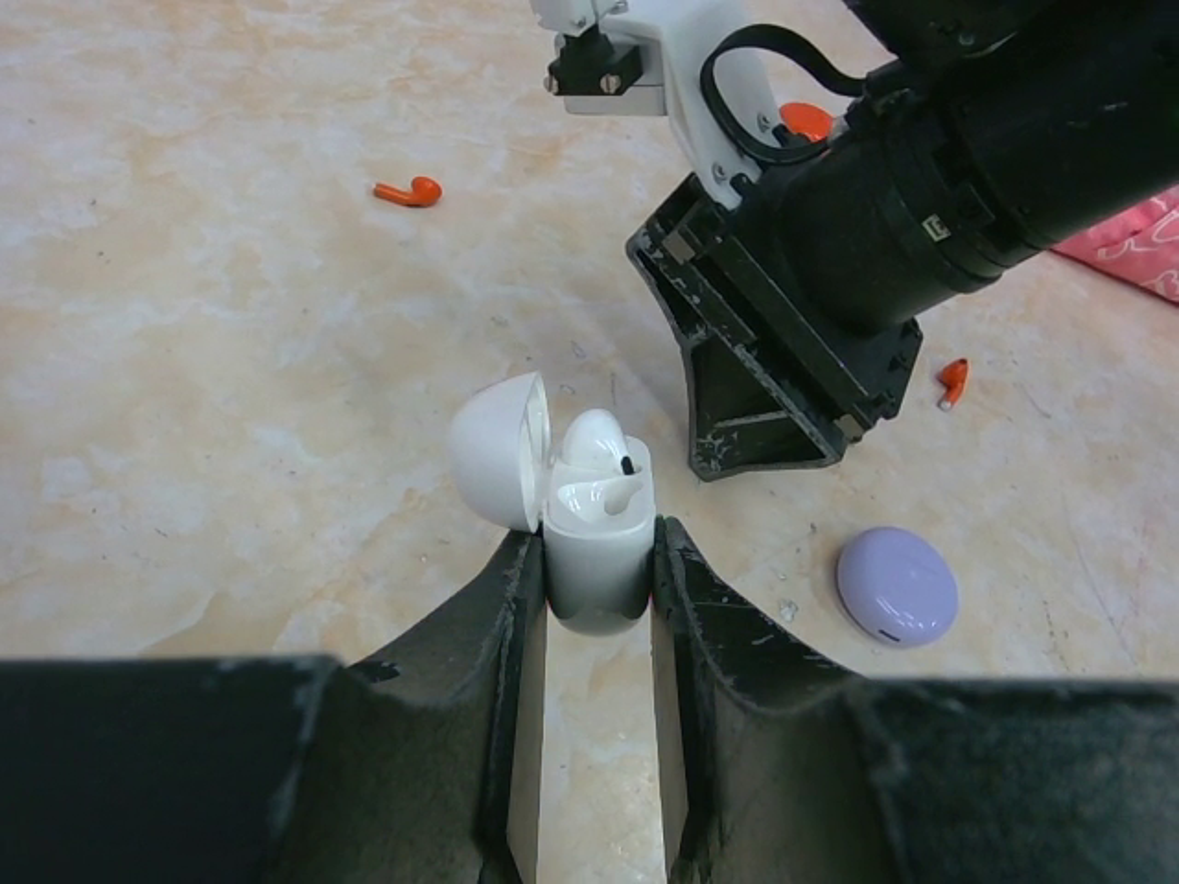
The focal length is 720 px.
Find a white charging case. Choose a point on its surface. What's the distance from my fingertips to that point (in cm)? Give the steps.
Where the fingertips would meet: pixel (603, 536), depth ~ 14.9 cm
White charging case: pixel (575, 492), depth ~ 12.9 cm
Forward = object depth - fingertip depth = 12.9 - 14.9 = -2.0 cm
Right of the fingertips ~ -0.5 cm
Down from the fingertips ~ -1.0 cm
Straight-line distance = sqrt(forward**2 + right**2 + down**2) = sqrt((-2.0)**2 + (-0.5)**2 + (-1.0)**2) = 2.3 cm
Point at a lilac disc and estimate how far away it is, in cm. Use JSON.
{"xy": [898, 590], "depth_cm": 27.9}
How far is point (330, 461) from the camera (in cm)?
26.5
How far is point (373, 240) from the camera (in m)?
0.34
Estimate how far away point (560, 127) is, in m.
0.44
